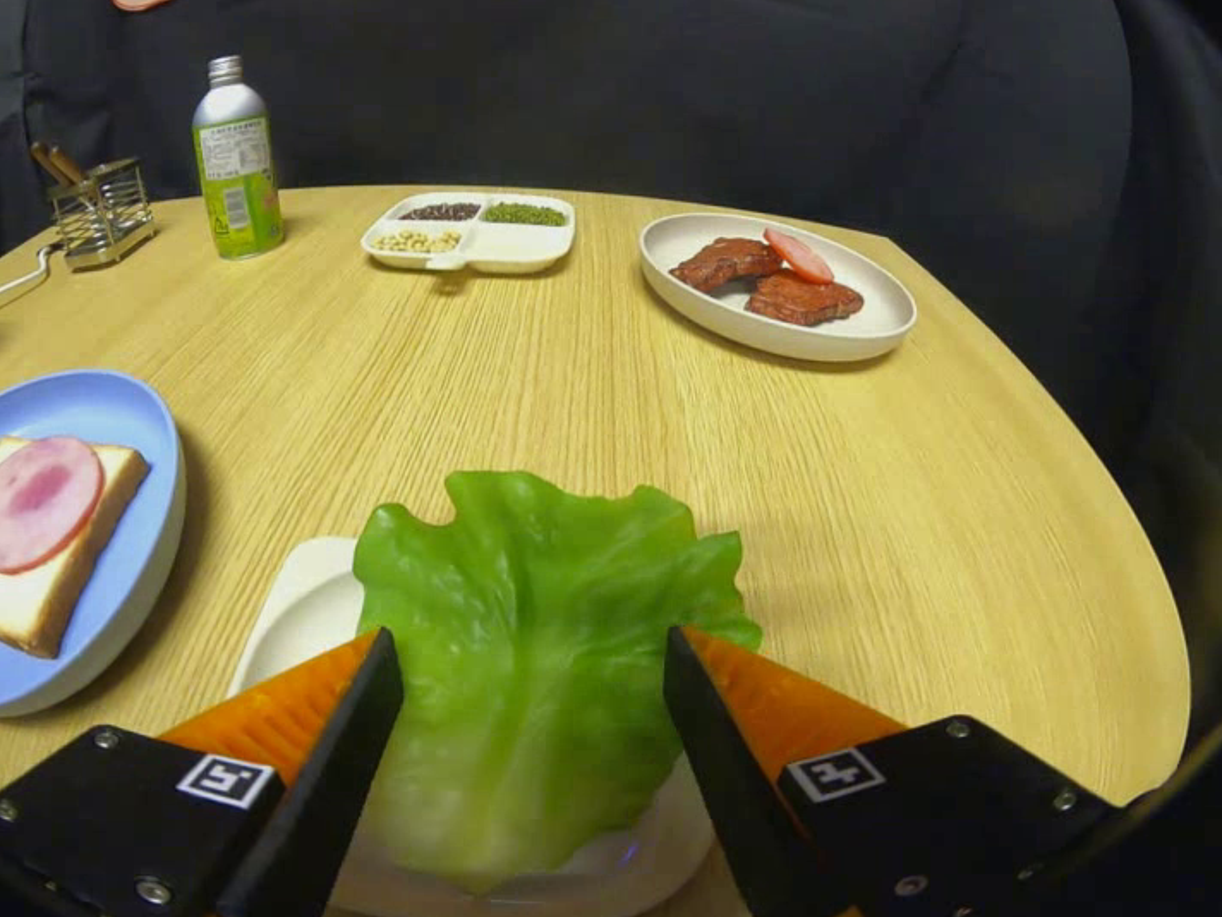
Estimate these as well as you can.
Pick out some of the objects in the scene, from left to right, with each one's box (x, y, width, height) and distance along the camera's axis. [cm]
- green bottle: [192, 55, 93, 204]; 33.4 cm
- white divided plate: [360, 191, 217, 84]; 39.4 cm
- white divided plate: [640, 213, 276, 149]; 33.4 cm
- brown cooked meat: [671, 237, 112, 57]; 35.7 cm
- brown cooked meat: [747, 273, 116, 53]; 34.2 cm

